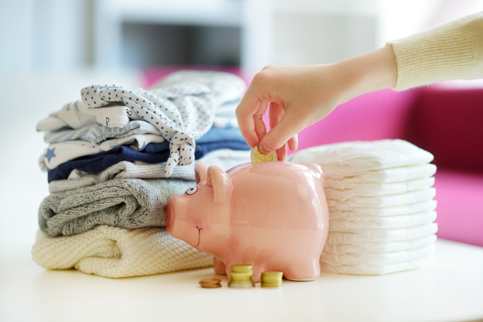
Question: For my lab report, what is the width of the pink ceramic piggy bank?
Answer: It's about 15.5 centimetres across.

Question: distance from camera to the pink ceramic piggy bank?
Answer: Looks like 60.8 centimetres.

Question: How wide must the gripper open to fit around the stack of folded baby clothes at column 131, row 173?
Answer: Around 22.2 centimetres, I'd say.

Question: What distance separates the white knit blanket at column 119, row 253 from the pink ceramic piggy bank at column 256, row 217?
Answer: About 14.9 centimetres, straight-line.

